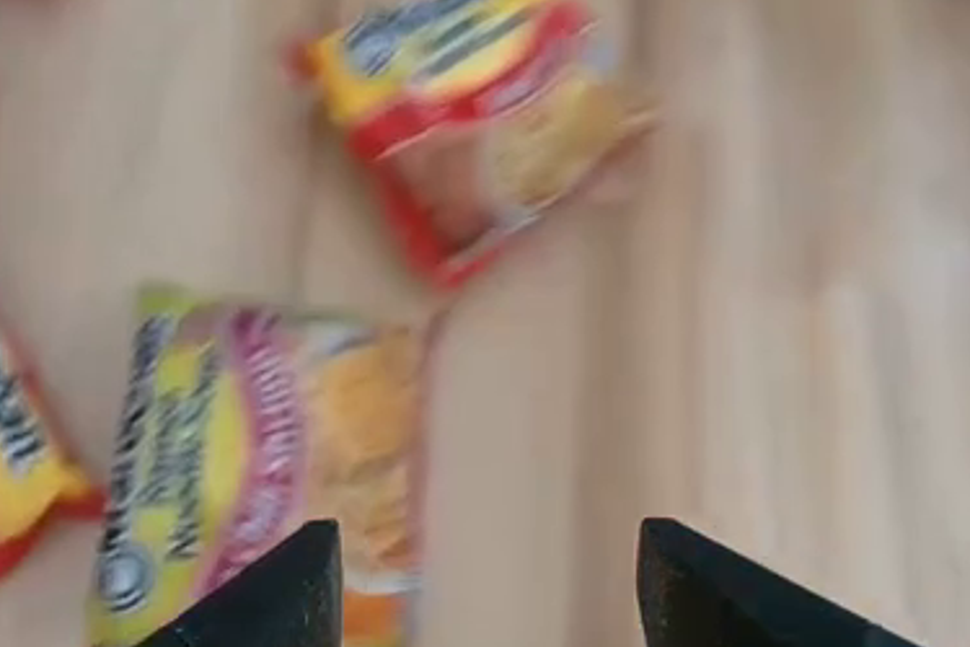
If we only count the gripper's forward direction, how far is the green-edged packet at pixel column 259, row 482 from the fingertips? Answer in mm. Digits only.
139
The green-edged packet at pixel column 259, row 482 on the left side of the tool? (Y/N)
Y
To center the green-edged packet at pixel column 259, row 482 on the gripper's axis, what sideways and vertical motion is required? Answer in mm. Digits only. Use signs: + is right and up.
[-61, -57]
